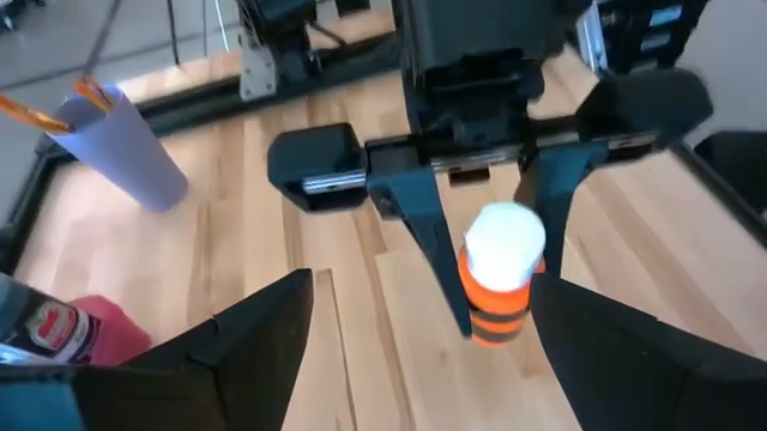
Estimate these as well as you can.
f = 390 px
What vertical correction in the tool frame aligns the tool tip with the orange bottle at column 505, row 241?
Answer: 0.003 m up
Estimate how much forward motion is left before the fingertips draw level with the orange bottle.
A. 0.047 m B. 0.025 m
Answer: B
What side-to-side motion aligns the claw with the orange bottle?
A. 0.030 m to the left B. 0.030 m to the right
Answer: B
